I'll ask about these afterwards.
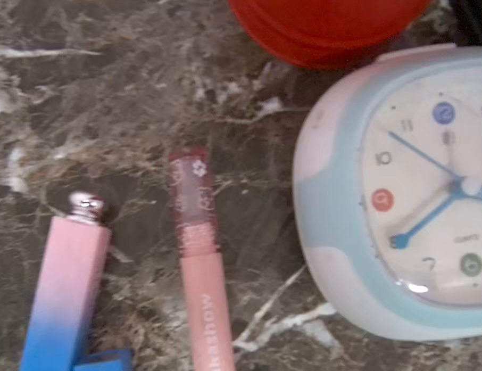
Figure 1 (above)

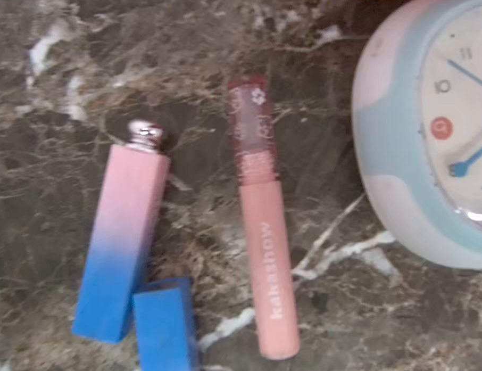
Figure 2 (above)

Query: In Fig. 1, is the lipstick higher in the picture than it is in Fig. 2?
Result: no
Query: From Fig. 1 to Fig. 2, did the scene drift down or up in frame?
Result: up
